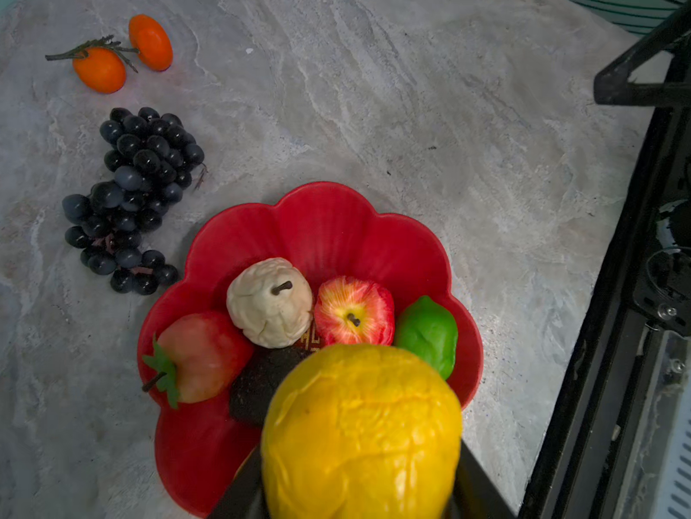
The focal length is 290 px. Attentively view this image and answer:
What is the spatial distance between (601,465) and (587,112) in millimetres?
361

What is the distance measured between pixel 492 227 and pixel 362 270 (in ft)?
0.493

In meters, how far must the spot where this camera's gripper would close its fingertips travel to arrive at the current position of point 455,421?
0.036

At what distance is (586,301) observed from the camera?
289 millimetres

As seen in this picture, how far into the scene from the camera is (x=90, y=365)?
26.2 cm

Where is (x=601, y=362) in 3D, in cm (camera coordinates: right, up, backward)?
(25.3, -9.5, -27.4)

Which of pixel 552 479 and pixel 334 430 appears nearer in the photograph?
pixel 334 430

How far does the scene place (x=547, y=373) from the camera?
0.892ft

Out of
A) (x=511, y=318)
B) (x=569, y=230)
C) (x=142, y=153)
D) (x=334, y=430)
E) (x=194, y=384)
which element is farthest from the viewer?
(x=569, y=230)

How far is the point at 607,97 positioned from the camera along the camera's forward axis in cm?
15.8

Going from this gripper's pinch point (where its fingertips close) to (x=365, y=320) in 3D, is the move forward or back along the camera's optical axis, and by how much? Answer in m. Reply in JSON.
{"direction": "forward", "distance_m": 0.116}

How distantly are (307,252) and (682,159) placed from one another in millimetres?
442

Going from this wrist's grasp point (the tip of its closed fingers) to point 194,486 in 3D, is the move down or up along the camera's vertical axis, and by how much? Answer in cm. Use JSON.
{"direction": "down", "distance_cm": 9.4}

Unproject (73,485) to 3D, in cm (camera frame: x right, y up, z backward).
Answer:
(-21.9, -17.1, -24.0)

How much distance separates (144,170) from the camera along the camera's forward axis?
249 mm

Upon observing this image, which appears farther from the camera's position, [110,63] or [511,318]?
[110,63]

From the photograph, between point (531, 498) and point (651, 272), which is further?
point (651, 272)

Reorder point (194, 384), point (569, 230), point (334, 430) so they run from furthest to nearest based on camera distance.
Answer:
point (569, 230), point (194, 384), point (334, 430)

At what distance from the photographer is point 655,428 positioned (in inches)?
10.11

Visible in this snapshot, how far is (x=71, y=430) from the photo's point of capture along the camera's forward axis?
0.819 ft

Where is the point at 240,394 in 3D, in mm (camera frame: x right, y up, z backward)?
(-79, -96, -222)

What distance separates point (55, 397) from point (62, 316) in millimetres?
64

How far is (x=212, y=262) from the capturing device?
247 millimetres

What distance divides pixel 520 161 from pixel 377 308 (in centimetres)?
25.3

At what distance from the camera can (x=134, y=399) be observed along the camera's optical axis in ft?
0.842

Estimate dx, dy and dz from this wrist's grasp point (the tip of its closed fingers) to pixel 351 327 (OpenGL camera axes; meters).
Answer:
(0.000, 0.006, -0.117)

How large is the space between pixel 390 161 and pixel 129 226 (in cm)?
25.5
